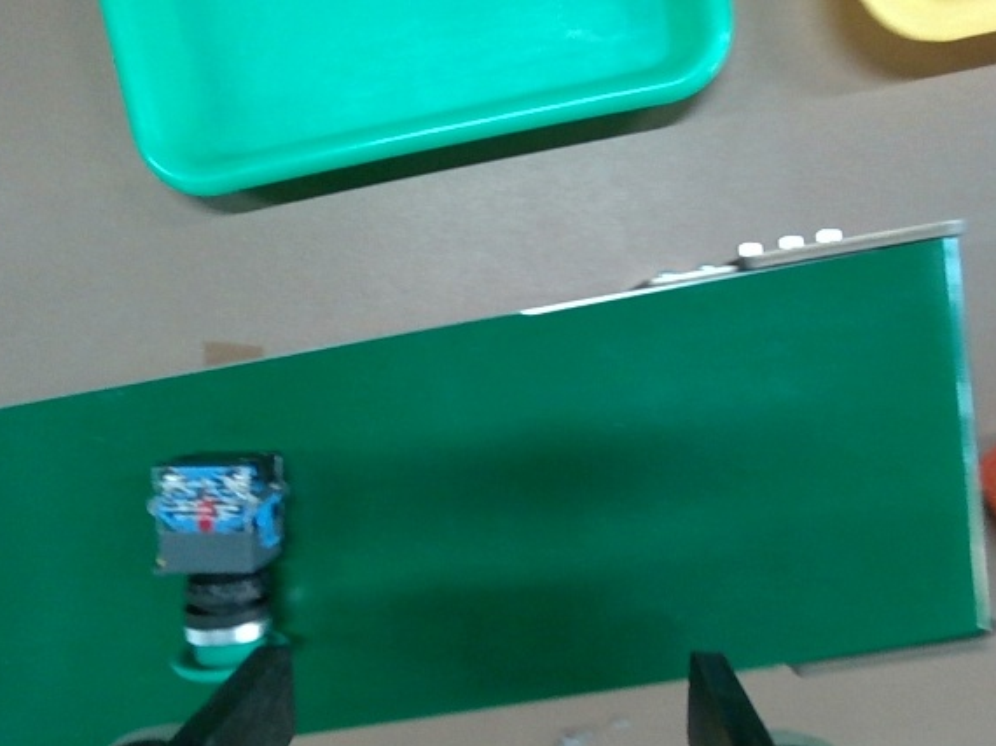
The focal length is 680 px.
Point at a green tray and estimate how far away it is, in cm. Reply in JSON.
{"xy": [259, 91], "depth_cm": 30.3}
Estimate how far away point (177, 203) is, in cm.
31.2
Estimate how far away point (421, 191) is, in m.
0.307
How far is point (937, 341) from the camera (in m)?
0.243
